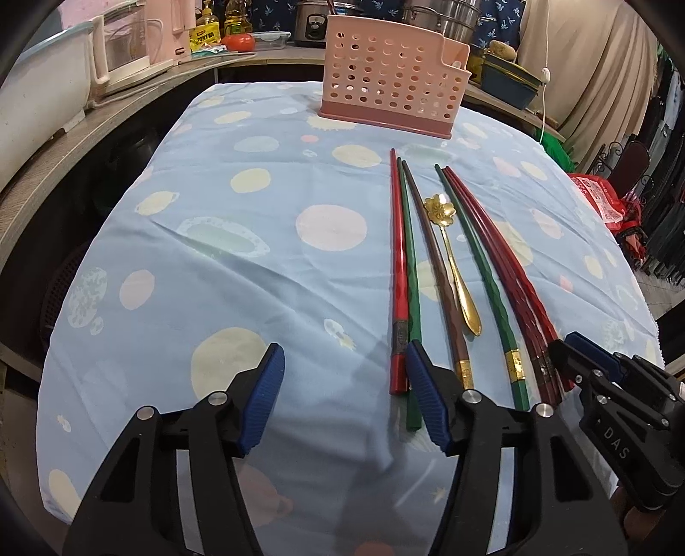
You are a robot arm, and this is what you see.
### Give me the depth of the counter at (214, 264).
~14.8 cm

### Depth estimate for the surface at (241, 382), please.
~8.4 cm

### Length of the straight line joining the surface at (434, 455) and the counter at (214, 264)?
~16.1 cm

### What depth does the camera see the surface at (240, 258) at?
~15.2 cm

### The surface at (288, 159) and the surface at (228, 102): which one is nearer to the camera?
The surface at (288, 159)

### Is the surface at (373, 201) set back farther from the camera than the surface at (434, 455)?
Yes

### How far away does the surface at (321, 341) sit from the point where this was shot?
~12.9 cm

### How distant is the surface at (321, 341) from the surface at (241, 382)?
~5.2 cm

